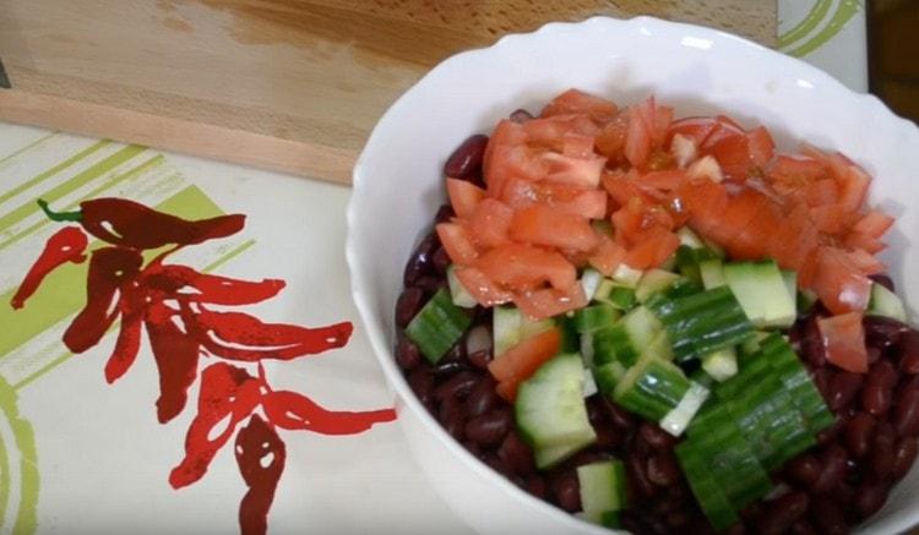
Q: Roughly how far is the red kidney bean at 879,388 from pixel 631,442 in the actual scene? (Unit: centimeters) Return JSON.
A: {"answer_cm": 6.7}
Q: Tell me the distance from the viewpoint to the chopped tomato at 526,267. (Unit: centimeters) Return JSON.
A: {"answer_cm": 42.9}
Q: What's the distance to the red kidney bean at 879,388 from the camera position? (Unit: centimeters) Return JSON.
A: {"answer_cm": 42.4}
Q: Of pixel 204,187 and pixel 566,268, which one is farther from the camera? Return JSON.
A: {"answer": "pixel 204,187"}
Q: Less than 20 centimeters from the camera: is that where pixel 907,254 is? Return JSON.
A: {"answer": false}
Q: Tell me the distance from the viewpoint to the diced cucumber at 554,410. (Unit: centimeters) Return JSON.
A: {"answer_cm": 41.3}
